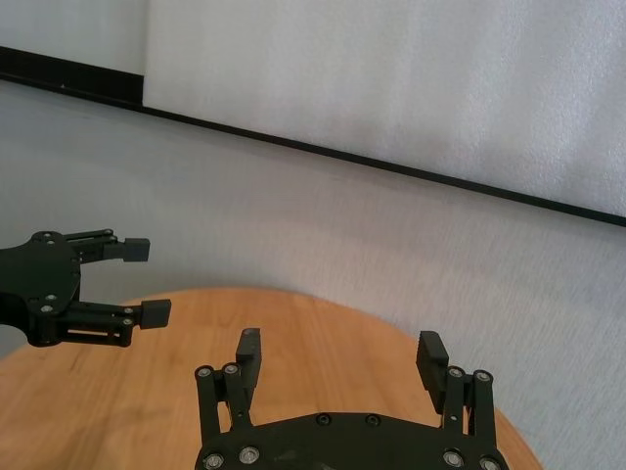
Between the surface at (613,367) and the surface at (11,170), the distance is 1118 mm.
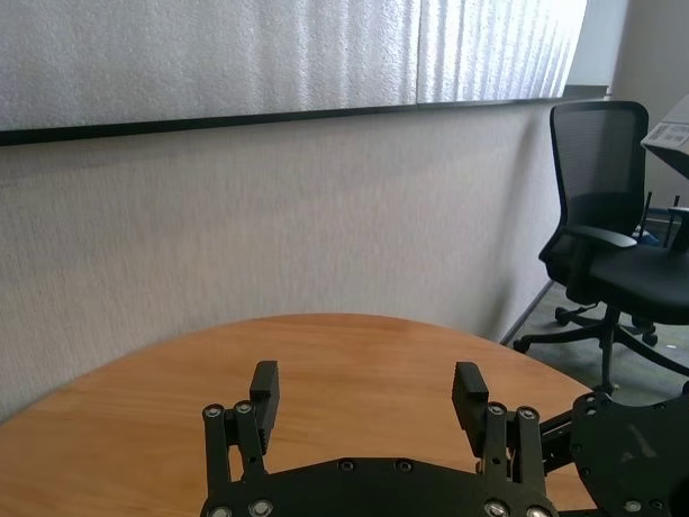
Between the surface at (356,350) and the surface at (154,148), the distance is 310 mm.
